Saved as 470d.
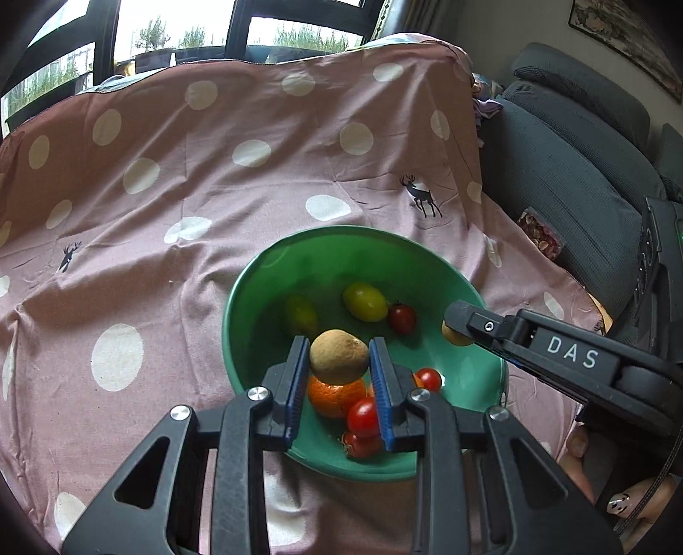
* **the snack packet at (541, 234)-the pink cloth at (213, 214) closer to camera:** the pink cloth
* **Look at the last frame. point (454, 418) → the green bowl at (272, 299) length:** 7.1 in
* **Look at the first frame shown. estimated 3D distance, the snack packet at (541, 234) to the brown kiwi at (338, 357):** 21.5 in
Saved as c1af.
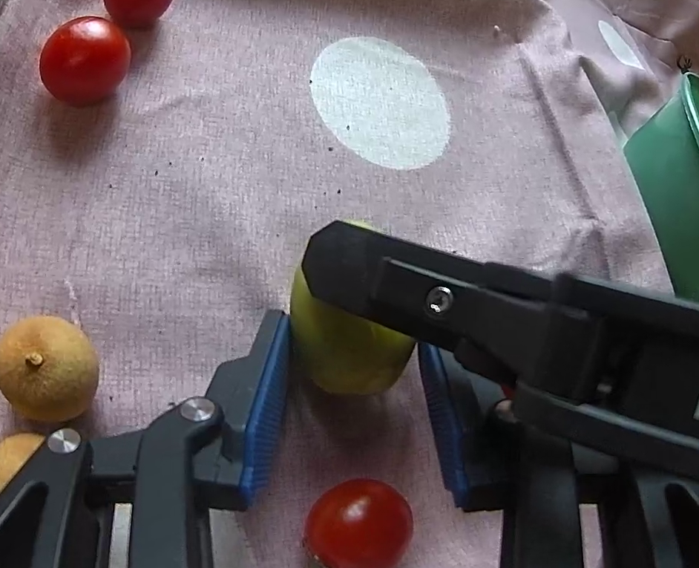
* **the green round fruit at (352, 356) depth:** 4.2 in
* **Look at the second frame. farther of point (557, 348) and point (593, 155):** point (593, 155)
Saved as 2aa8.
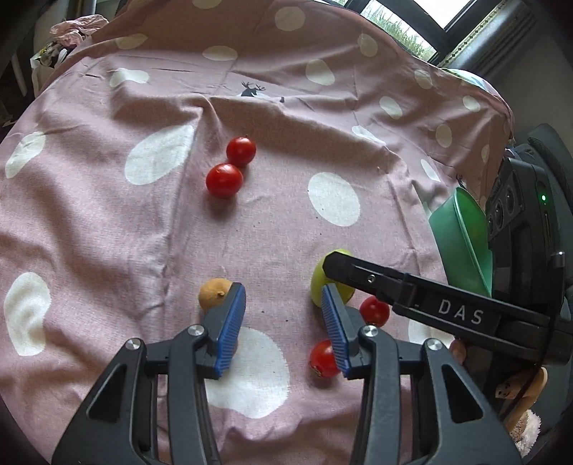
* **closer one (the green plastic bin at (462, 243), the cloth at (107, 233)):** the cloth
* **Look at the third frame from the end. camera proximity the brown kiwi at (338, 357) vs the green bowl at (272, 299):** the brown kiwi
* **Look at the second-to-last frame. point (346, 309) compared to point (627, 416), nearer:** point (627, 416)
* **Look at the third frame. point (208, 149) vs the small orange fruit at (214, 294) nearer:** the small orange fruit at (214, 294)
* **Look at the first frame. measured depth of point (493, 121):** 21.7 in
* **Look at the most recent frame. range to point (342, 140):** 9.6 in
